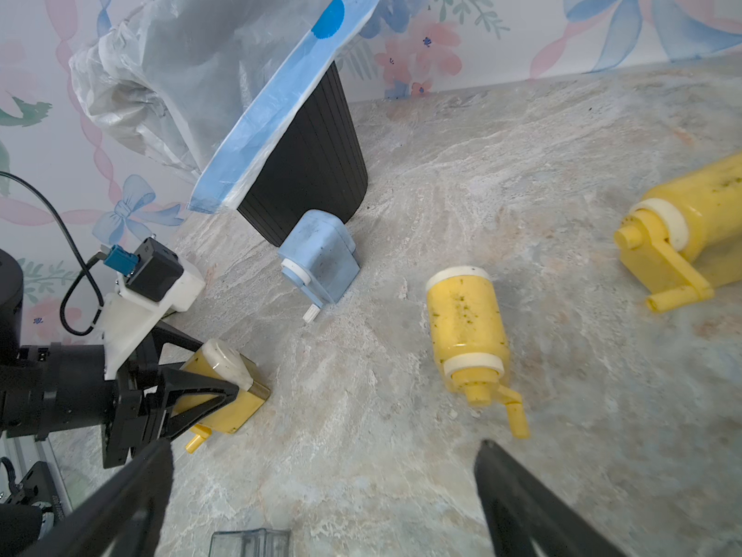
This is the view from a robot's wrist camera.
### Exercise: find the lateral displacement from the fingertips to the yellow sharpener at pixel [699, 252]. I need it in cm.
22.1 cm to the right

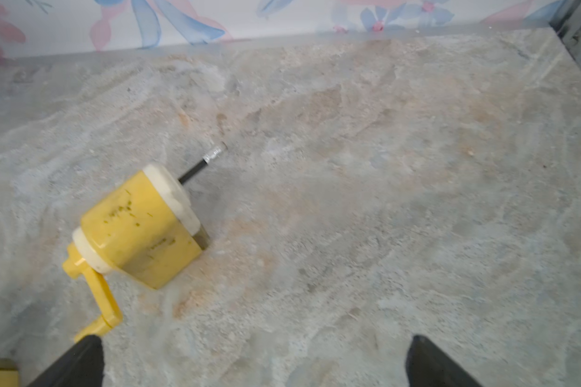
### Exercise: find the lateral displacement from the fingertips to the yellow pencil sharpener at pixel [141, 236]. I need it in cm.
7.7 cm to the left

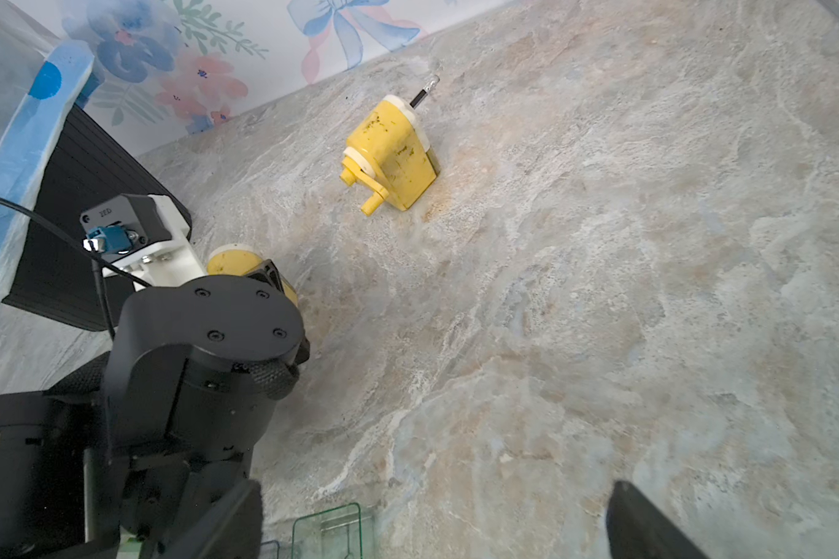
### Exercise: find the lateral displacement from the fingertips to the yellow sharpener at pixel [386, 155]. I need it in cm.
5.2 cm to the left

